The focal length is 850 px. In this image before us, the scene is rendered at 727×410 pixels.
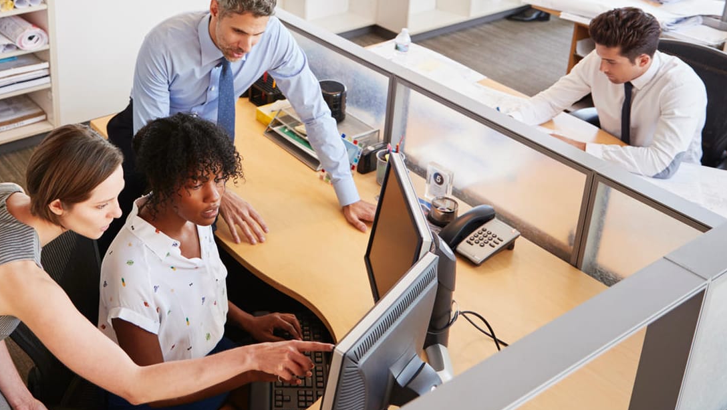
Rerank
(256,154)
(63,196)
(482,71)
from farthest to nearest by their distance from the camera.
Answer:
(482,71), (256,154), (63,196)

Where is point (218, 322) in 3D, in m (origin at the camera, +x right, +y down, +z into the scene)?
(-0.36, 0.29, 2.10)

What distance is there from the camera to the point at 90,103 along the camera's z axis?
4040 mm

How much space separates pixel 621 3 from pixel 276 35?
233 cm

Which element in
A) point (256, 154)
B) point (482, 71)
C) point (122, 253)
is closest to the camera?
point (122, 253)

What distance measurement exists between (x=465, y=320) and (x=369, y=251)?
0.29 m

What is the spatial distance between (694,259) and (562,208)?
0.99 meters

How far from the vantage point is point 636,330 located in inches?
44.6

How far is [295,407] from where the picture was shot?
2.02 m

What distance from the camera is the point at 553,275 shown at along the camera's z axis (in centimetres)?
228

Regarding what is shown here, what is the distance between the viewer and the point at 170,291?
194 cm

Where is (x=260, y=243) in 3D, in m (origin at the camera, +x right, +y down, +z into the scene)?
(-0.29, 0.11, 2.37)

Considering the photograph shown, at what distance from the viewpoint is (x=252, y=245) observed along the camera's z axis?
236 centimetres

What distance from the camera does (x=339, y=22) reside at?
17.7ft

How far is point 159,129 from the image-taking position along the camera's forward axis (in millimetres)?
1966

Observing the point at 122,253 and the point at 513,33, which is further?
the point at 513,33

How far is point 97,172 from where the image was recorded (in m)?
1.60

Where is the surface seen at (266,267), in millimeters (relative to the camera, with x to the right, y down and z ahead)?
(-260, 166, 2273)

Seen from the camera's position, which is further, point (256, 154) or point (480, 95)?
point (480, 95)

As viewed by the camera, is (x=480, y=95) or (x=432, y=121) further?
(x=480, y=95)

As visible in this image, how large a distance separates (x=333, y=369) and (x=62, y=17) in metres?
2.97

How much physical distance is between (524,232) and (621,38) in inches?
36.2

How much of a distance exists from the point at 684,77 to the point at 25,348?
2287 millimetres
